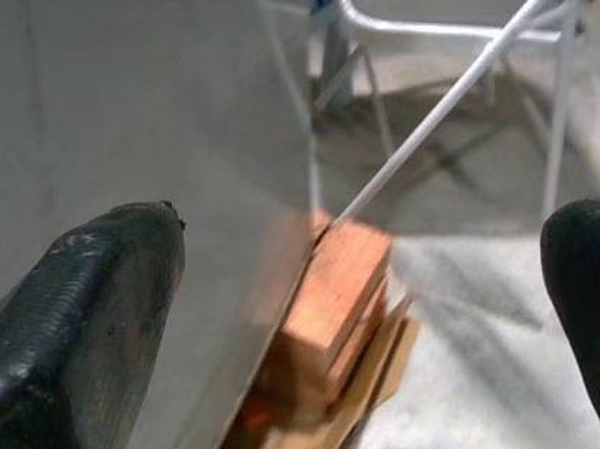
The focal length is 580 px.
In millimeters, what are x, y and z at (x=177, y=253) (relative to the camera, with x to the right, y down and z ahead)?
(-21, 5, 103)

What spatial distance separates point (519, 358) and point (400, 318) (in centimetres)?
20.8

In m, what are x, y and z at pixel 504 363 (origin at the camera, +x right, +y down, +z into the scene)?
(0.329, 0.224, 0.926)

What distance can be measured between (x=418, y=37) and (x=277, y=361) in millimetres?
511

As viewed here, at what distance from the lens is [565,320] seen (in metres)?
0.095

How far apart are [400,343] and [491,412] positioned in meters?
0.172

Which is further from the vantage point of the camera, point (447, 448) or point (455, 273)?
point (455, 273)

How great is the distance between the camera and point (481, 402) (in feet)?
2.893

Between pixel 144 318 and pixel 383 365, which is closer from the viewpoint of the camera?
pixel 144 318

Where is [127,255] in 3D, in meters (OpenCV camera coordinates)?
(-0.023, 0.004, 0.078)

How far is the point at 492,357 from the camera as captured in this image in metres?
0.932

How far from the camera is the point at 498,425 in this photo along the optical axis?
85.7 cm

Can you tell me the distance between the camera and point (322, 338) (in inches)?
29.36

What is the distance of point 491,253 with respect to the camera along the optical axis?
3.551 feet

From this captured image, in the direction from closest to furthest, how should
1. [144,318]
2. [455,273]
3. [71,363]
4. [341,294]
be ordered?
[71,363] → [144,318] → [341,294] → [455,273]

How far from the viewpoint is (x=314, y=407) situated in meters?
0.833

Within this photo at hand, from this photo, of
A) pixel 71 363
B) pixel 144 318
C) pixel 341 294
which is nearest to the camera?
pixel 71 363

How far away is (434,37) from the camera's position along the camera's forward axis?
840 mm

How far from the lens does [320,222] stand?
0.872 m

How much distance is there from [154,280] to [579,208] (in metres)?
0.071

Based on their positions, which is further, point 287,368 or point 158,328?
point 287,368

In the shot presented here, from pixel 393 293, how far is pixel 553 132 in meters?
0.391

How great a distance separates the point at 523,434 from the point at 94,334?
90.5 cm
